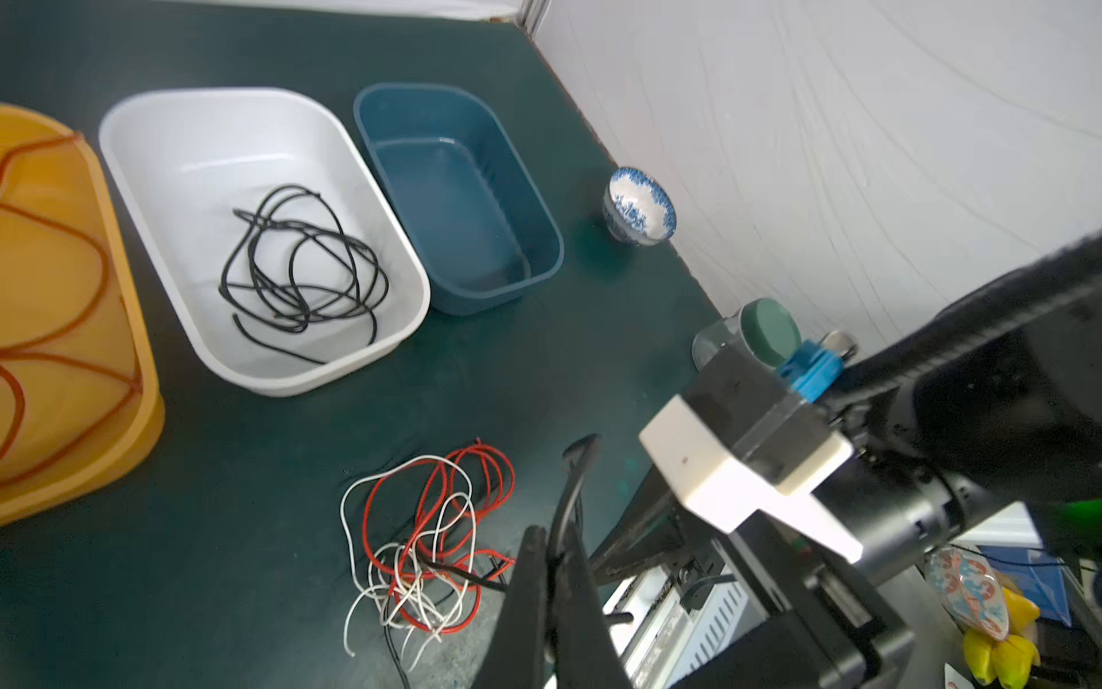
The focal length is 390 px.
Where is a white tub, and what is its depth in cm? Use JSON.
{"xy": [201, 149], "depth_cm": 33.5}
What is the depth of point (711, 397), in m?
0.120
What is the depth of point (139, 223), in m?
0.256
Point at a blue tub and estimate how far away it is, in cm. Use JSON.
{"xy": [453, 175], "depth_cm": 47.7}
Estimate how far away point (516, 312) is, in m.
0.447
